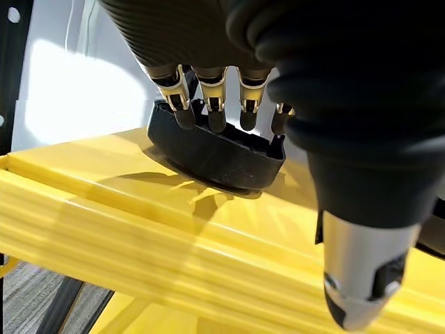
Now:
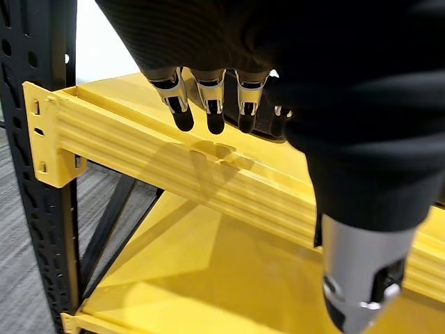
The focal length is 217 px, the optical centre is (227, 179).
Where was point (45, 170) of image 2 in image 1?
out of view
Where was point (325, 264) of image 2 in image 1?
on the gripper
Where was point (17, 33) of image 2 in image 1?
out of view
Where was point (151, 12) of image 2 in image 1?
on the gripper
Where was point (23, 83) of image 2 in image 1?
out of view
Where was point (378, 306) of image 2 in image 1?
on the gripper
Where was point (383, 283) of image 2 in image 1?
on the gripper
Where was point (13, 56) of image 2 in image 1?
out of view
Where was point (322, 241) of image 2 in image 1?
on the gripper
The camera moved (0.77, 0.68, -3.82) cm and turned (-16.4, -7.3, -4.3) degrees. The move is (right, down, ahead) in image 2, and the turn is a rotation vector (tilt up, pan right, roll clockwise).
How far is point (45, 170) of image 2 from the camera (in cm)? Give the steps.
Match in image 1: out of view, so can't triangulate
Depth by eye ≈ 19.7 cm
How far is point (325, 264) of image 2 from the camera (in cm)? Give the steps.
Match in image 1: it moves with the camera, so can't triangulate
Depth by eye ≈ 7.6 cm
